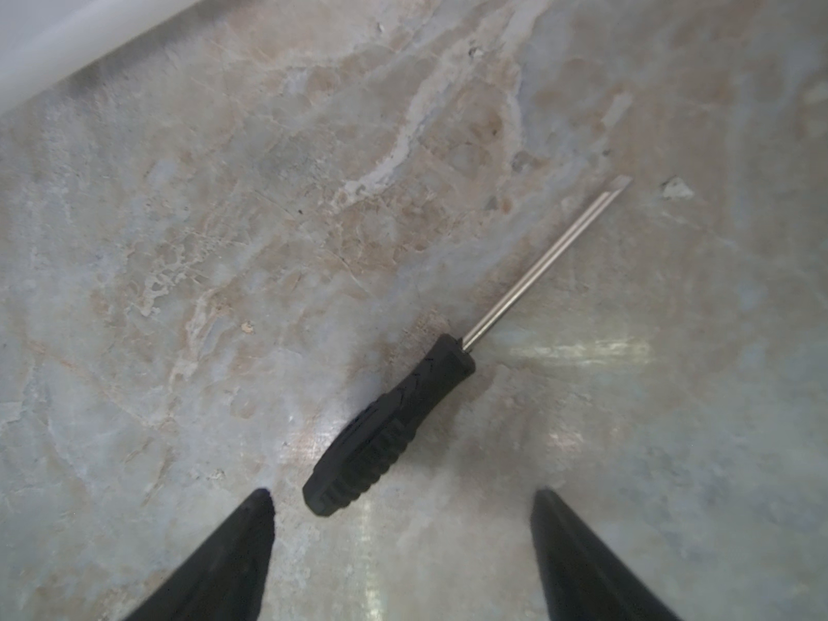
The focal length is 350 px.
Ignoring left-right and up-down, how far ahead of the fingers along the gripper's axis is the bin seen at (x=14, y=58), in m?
Approximately 0.06 m.
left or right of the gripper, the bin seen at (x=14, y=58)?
For the bin seen at (x=14, y=58), it's left.
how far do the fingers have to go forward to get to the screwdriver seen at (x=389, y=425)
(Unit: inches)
Around 1 in forward.
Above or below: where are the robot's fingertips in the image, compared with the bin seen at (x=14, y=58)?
The robot's fingertips appear below the bin seen at (x=14, y=58) in the image.
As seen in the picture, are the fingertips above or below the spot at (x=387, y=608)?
In the picture, the fingertips are above the spot at (x=387, y=608).
